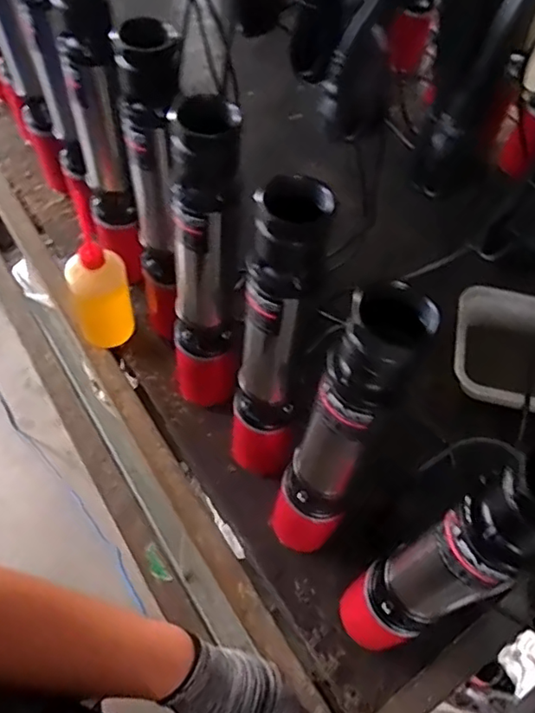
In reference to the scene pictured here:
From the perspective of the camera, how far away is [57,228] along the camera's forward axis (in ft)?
3.219

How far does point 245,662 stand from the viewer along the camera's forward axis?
1.632 ft

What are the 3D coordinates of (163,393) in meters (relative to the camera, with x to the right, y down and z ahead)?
(-0.149, 0.053, 0.810)

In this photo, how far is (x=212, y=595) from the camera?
1.267 m

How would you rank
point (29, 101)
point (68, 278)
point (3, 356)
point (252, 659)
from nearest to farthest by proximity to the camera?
point (252, 659), point (68, 278), point (29, 101), point (3, 356)

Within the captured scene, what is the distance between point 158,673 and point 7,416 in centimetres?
128.7

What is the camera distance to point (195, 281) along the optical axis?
595mm

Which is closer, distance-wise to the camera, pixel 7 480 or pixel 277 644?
pixel 277 644

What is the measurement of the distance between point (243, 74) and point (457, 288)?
63.3cm

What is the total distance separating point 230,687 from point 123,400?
1.418 feet

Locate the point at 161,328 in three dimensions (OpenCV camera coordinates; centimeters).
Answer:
(-16.7, -4.4, 89.2)

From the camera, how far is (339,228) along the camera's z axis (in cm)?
105.9

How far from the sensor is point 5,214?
3.336ft

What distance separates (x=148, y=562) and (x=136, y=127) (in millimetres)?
498

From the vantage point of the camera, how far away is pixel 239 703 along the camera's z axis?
465mm

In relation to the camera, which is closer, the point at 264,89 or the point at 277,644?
the point at 277,644

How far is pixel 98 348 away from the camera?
833 millimetres

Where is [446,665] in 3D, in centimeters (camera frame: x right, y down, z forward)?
(20.3, 35.2, 64.5)

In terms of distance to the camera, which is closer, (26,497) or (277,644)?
(277,644)

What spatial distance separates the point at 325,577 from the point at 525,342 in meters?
0.458

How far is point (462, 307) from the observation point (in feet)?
2.808

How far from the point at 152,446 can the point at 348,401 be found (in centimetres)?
43.2

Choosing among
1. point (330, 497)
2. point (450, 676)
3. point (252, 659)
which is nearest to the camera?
point (252, 659)
